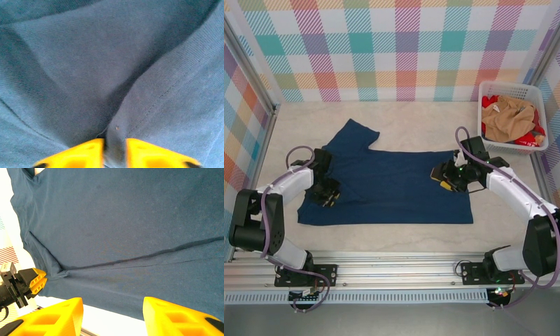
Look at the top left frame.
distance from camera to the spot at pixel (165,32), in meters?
0.08 meters
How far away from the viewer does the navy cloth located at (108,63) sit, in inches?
3 inches
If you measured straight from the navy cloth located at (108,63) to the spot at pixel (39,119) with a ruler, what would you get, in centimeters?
5 centimeters
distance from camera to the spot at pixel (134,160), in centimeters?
6 centimeters
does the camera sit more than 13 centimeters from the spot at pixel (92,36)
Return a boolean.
False
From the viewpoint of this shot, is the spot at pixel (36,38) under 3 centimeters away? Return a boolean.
False
